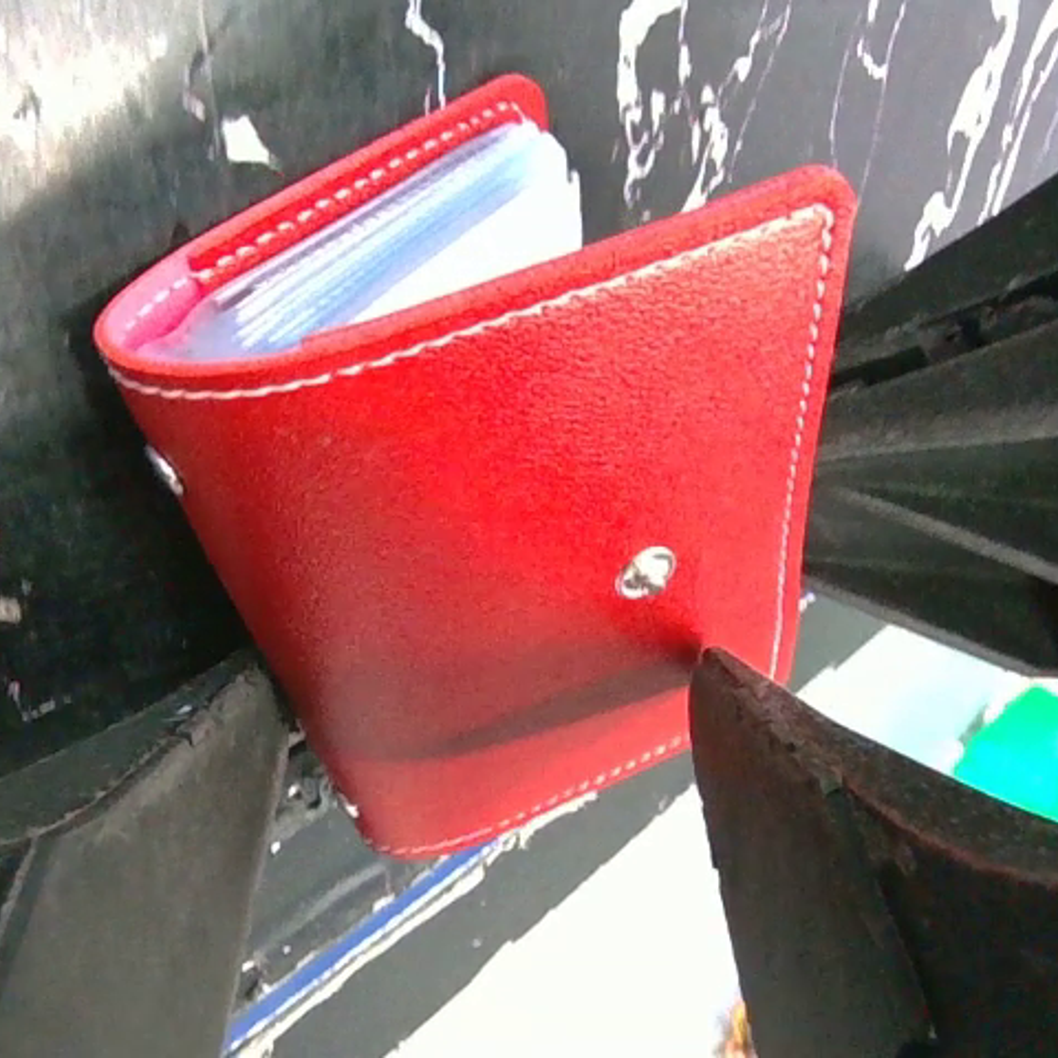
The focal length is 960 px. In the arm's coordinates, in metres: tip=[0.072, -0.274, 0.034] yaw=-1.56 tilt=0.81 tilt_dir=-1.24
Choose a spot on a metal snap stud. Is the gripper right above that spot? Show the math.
Metal snap stud: pixel (646, 571)
Going straight down, the gripper lands at: (481, 651)
Error right in the image: about 0.009 m
Error up in the image: about 0.024 m
Image right, in the arm's axes = (cos(yaw), sin(yaw)) = (cos(-1.56), sin(-1.56)) = (0.011, -1.000)
Image up, in the arm's axes = (-sin(yaw), cos(yaw)) = (1.000, 0.011)
Move = error right * image right + error up * image up = 0.009 * (0.011, -1.000) + 0.024 * (1.000, 0.011) = (0.024, -0.009) m
Target = tip + move = (0.072, -0.274) + (0.024, -0.009) = (0.096, -0.283) m
Distance to move = sqrt(0.024^2 + (-0.009)^2) = 0.026 m
Lined up (within 0.02 m)? 0.026 >= 0.02, so no
